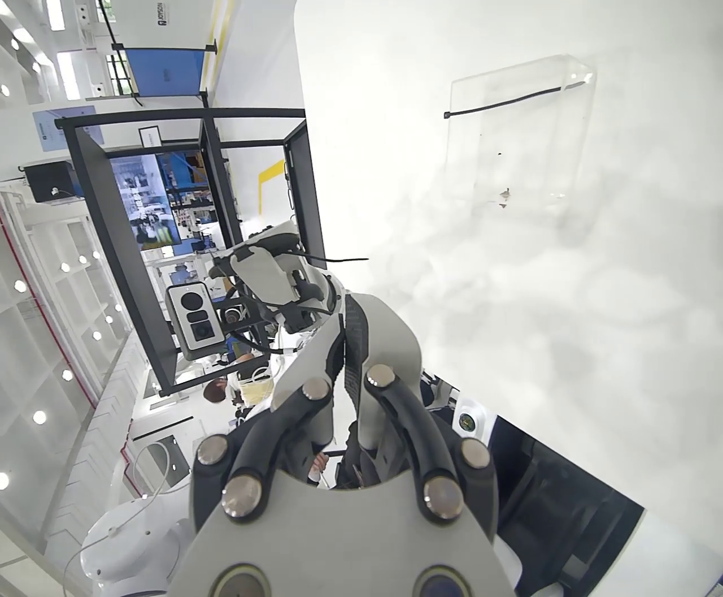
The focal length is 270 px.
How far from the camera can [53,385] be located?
3028 mm

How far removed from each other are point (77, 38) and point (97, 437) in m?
4.81

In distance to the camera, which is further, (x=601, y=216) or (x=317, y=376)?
(x=601, y=216)

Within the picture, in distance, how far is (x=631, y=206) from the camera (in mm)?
168

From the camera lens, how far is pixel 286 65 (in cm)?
166.3

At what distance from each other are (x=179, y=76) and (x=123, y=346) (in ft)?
14.06

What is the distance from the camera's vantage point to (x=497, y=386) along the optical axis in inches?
12.34

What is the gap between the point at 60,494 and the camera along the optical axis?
234.9cm

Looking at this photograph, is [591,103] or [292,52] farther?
[292,52]

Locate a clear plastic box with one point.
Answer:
(521,159)

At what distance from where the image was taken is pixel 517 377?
0.943 ft

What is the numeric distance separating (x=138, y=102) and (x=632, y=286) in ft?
15.58

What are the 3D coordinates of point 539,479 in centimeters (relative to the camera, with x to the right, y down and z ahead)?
(39.9, 38.4, 54.1)

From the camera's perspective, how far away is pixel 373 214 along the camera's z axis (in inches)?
17.25

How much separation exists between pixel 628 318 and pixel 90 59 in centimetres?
521.5

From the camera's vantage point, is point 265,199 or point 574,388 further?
point 265,199

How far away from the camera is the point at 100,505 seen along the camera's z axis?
8.809 ft

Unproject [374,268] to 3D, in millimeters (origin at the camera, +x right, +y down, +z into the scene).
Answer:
(41, -46, 478)
